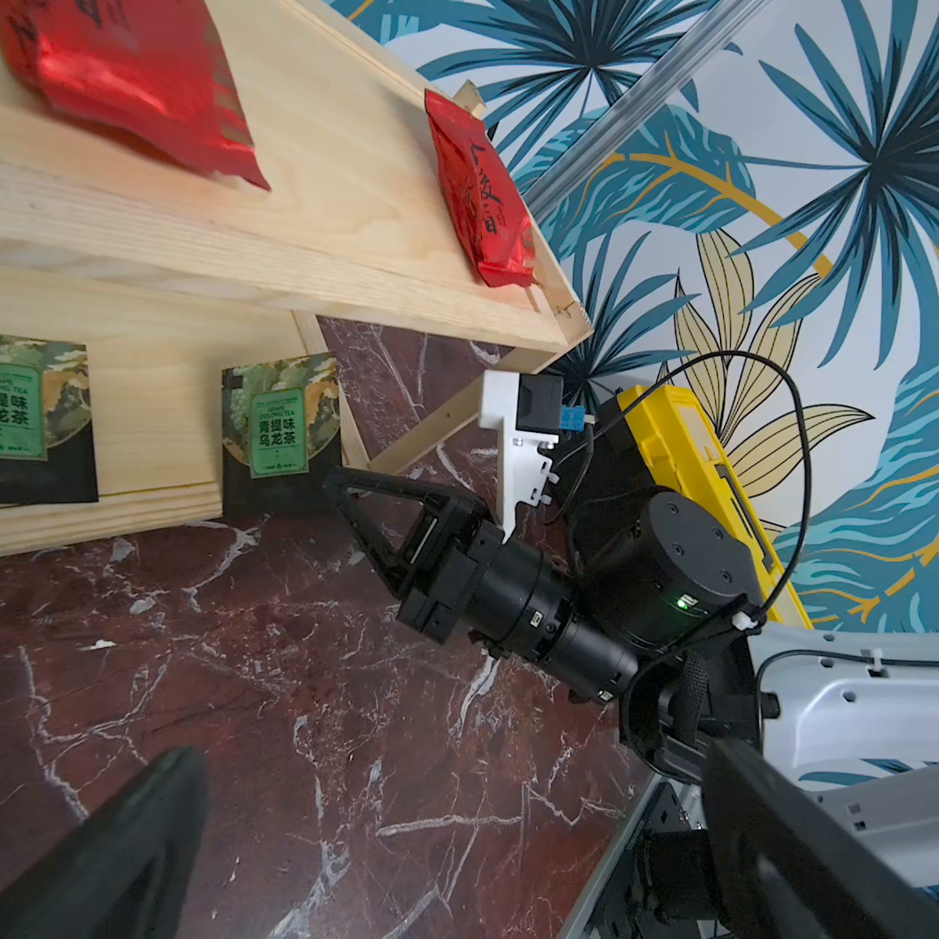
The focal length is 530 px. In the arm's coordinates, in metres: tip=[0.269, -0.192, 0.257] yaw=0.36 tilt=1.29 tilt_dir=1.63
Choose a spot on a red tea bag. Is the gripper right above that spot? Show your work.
Red tea bag: at (488, 213)
Where the gripper would land: (54, 861)
Gap right in the picture ≈ 0.030 m
Gap up in the picture ≈ 0.243 m
Picture right, in the arm's axes = (cos(yaw), sin(yaw)) = (cos(0.36), sin(0.36)) = (0.936, 0.352)
Picture up, in the arm's axes = (-sin(yaw), cos(yaw)) = (-0.352, 0.936)
Move = gap right × picture right + gap up × picture up = 0.030 × (0.936, 0.352) + 0.243 × (-0.352, 0.936) = (-0.057, 0.238) m
Goal = tip + move = (0.269, -0.192) + (-0.057, 0.238) = (0.212, 0.046) m
Distance to move = √((-0.057)² + 0.238²) = 0.245 m
Lined up (within 0.02 m)? 0.245 ≥ 0.02, so no
